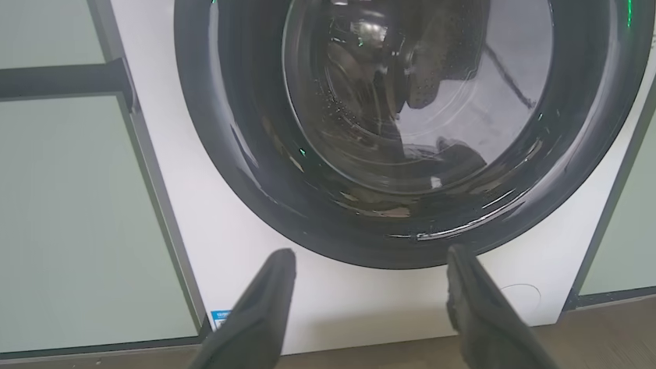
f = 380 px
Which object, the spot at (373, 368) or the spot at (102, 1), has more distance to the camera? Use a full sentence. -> Of the spot at (373, 368) and the spot at (102, 1), the camera is farther from the spot at (373, 368).
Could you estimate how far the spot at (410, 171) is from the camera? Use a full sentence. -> The depth of the spot at (410, 171) is 48.0 cm.
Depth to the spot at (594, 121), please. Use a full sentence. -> The spot at (594, 121) is at a depth of 41.5 cm.
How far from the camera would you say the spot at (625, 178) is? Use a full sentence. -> The spot at (625, 178) appears at a camera distance of 51.1 cm.
